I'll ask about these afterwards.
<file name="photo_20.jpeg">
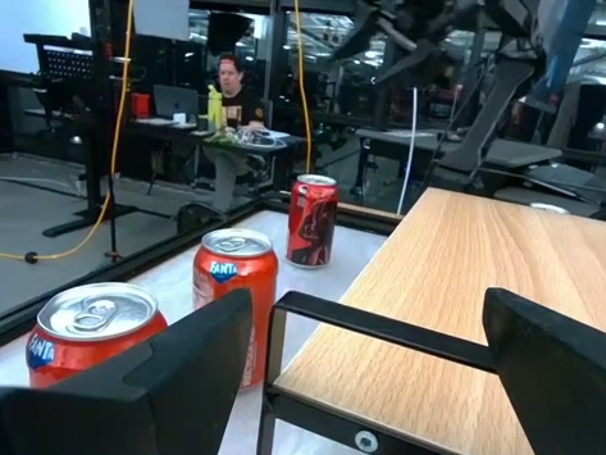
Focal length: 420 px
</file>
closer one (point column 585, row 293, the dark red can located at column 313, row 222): Point column 585, row 293
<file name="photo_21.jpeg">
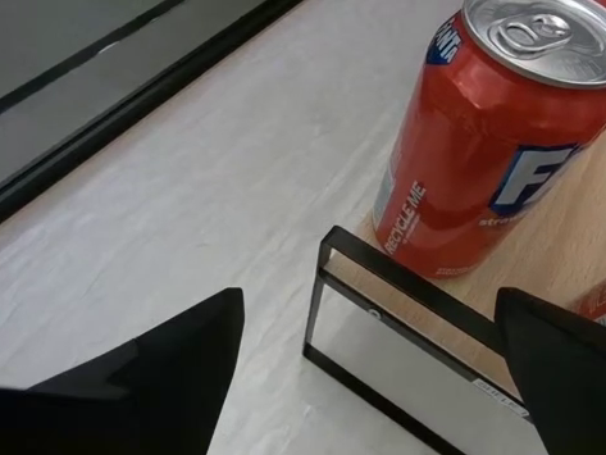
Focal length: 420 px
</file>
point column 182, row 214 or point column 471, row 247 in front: Point column 471, row 247
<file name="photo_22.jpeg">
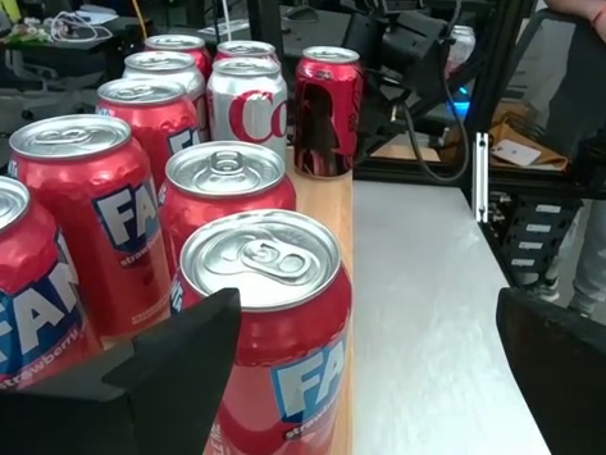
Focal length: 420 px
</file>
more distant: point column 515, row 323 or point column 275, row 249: Point column 275, row 249
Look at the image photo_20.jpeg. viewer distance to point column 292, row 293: 0.13 m
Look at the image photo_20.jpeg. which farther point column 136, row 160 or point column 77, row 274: Point column 136, row 160
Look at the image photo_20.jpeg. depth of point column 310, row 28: 3.25 m
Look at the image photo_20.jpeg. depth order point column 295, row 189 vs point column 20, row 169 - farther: Point column 20, row 169
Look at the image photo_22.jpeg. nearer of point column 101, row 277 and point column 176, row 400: Point column 176, row 400
